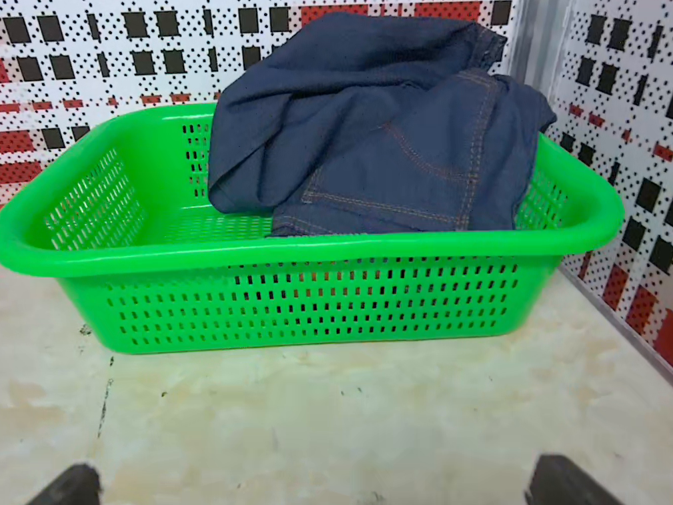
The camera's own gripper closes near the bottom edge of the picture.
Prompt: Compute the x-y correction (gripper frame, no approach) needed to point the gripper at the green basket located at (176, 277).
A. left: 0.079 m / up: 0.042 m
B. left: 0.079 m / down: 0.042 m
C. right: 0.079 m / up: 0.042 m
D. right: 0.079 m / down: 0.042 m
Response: B

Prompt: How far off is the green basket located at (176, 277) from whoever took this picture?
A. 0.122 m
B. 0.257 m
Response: B

